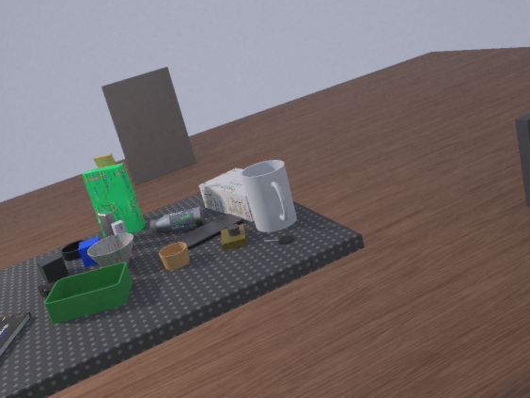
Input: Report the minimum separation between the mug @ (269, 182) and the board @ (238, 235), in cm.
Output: 2.4
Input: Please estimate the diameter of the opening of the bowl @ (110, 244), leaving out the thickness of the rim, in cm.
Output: 9.5
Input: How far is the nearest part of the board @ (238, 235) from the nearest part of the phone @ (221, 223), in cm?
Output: 1.3
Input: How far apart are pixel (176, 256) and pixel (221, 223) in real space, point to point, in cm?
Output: 17.6
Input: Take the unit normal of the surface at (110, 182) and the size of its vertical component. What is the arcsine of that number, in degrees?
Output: 0
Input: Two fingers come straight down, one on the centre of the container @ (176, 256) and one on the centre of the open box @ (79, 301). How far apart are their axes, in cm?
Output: 17.2
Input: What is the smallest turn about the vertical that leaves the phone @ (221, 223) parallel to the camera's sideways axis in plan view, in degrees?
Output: 36
